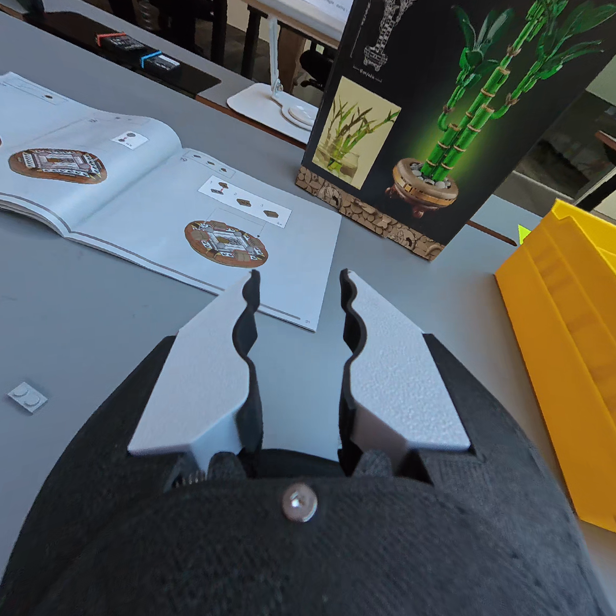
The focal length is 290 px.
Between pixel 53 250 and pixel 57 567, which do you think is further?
pixel 53 250

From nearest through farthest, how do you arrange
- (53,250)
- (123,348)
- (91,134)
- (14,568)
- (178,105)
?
(14,568) → (123,348) → (53,250) → (91,134) → (178,105)

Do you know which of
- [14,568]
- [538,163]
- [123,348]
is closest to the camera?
[14,568]

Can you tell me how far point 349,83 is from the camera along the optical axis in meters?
0.269

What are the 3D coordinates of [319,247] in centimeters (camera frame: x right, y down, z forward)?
(1.2, -6.2, 29.9)

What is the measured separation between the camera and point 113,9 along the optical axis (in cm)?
167.1

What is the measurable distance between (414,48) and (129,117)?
0.286 metres

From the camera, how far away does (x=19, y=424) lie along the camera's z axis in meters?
0.143

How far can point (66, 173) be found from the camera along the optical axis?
0.225 m

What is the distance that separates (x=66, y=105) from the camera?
0.299m

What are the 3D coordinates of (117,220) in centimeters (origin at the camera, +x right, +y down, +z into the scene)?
(-15.3, -7.1, 23.2)

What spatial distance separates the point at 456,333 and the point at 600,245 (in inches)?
8.49

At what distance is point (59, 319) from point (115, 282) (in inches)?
1.55

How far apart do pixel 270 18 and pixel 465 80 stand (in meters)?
0.283

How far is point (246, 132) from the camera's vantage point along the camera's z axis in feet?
1.299

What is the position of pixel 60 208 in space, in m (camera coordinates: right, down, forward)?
(-0.178, -0.072, 0.207)

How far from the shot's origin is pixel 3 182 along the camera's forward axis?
0.677 feet

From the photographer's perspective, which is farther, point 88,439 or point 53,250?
point 53,250

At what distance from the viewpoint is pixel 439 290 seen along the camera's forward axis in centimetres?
32.4

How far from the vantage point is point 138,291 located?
204 mm

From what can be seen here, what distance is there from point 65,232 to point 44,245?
0.64 inches

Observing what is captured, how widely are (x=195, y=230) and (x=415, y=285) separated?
0.226 meters

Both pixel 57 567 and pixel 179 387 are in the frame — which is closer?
pixel 57 567
